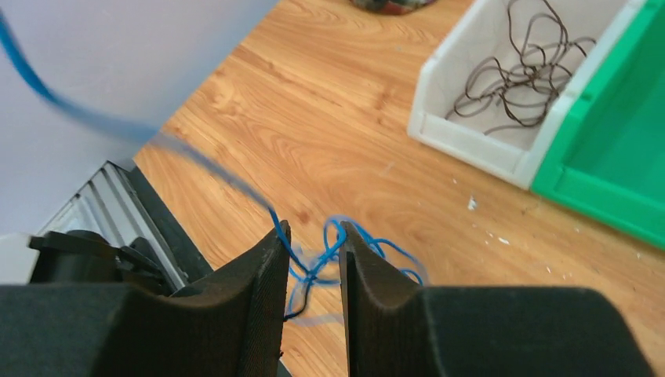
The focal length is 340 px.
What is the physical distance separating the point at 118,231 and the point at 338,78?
1.269ft

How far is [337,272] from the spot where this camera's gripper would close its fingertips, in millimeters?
195

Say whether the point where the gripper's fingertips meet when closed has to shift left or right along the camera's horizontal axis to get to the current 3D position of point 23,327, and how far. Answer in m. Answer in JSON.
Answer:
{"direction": "left", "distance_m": 0.023}

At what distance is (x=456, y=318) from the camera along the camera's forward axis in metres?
0.032

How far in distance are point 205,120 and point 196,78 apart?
135mm

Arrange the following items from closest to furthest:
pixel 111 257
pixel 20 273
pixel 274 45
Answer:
pixel 20 273 < pixel 111 257 < pixel 274 45

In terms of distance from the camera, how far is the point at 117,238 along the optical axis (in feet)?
1.589

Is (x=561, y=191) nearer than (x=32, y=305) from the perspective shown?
No

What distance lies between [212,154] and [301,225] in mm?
199

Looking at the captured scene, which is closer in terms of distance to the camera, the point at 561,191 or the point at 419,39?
the point at 561,191

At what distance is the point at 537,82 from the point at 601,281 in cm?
18.8

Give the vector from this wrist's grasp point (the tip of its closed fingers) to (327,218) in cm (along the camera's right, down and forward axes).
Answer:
(0.4, 1.5, 21.4)

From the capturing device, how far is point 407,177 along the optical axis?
1.140ft

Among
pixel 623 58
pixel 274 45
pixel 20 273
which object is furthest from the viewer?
pixel 274 45

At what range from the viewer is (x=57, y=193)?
1.827 ft

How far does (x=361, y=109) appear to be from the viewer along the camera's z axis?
0.412 m

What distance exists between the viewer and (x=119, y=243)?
478 mm

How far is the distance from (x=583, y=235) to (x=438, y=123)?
0.481ft

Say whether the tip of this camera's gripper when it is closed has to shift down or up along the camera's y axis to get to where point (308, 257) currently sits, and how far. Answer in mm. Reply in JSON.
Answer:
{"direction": "down", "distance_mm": 54}

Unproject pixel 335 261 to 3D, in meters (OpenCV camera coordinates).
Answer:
(0.006, 0.075, 0.338)

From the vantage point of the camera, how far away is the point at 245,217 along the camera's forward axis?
40.9cm

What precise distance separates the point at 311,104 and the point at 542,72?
0.262 m

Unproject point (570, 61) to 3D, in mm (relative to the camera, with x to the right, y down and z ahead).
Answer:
(224, -116, 310)

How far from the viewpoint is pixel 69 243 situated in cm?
29.2

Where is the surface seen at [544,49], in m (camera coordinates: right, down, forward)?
(0.212, -0.135, 0.329)

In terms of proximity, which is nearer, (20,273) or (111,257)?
(20,273)

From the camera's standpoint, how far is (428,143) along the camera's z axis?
0.323 meters
